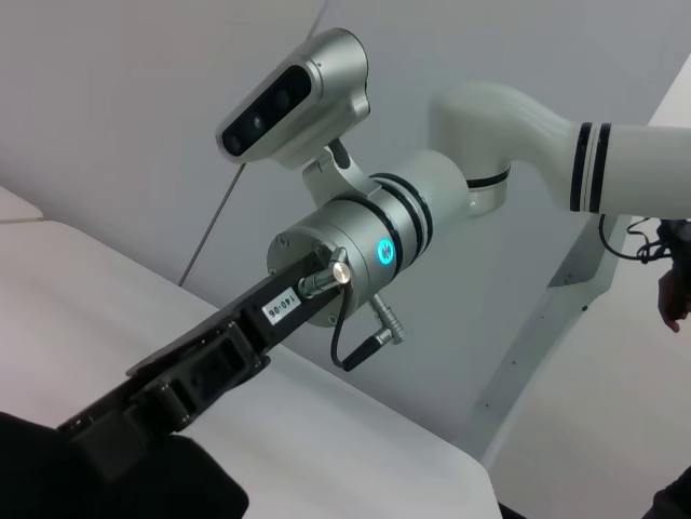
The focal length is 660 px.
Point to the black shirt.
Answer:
(98,492)

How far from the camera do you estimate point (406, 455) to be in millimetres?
649

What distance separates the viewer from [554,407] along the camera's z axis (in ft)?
7.504

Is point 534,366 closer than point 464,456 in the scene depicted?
No

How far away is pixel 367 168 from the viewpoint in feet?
2.488

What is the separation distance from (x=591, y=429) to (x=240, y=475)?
2104 millimetres

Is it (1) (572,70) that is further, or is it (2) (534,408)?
(2) (534,408)

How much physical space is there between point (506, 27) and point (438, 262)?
26.7cm

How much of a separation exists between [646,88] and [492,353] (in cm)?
33.7

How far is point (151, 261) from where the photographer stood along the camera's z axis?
795 mm

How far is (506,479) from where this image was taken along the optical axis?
2.419m

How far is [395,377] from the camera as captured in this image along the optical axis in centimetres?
78.6

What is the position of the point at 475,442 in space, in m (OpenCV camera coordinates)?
(0.401, 0.523, 1.926)

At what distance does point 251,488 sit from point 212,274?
1.253ft

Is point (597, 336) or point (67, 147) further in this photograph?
point (597, 336)

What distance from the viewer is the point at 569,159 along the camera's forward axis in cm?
44.7

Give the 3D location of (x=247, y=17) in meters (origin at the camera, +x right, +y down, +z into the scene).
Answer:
(-0.101, -0.276, 0.744)

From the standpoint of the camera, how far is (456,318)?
77.3 cm
